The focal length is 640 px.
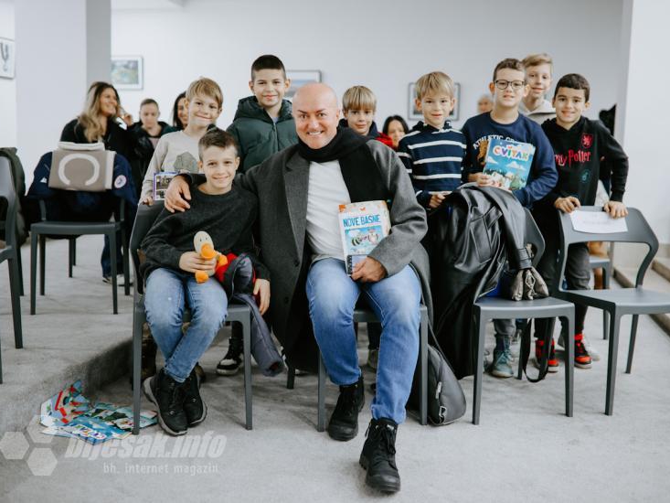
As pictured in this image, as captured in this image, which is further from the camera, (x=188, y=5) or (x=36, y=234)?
(x=188, y=5)

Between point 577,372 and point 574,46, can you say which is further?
point 574,46

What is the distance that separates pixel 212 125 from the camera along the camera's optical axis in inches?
122

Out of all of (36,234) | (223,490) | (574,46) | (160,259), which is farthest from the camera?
(574,46)

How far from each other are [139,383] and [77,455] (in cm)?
30

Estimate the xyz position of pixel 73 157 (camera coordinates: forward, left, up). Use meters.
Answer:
(3.61, 1.48, 0.53)

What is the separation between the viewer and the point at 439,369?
2.32 meters

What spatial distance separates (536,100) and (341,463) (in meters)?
2.24

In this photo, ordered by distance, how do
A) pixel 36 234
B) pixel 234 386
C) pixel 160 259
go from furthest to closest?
pixel 36 234 > pixel 234 386 > pixel 160 259

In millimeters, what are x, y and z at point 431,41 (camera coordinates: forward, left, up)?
(8630, -1309, 2834)

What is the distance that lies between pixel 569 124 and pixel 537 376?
3.85 feet

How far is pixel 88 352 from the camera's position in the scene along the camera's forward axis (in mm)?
2657

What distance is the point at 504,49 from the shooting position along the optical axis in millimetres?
8480

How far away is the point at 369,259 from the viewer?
2220mm

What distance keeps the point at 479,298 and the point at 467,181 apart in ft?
1.98

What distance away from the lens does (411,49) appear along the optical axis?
8.67m

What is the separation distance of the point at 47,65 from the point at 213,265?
16.1 ft

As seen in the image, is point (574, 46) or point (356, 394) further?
point (574, 46)

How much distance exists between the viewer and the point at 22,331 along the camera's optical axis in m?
2.89

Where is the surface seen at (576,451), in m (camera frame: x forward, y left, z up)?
(2.12, -0.80, -0.66)

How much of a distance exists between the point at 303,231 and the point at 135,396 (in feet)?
2.70

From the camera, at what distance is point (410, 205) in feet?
7.71

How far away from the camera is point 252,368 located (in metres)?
2.95
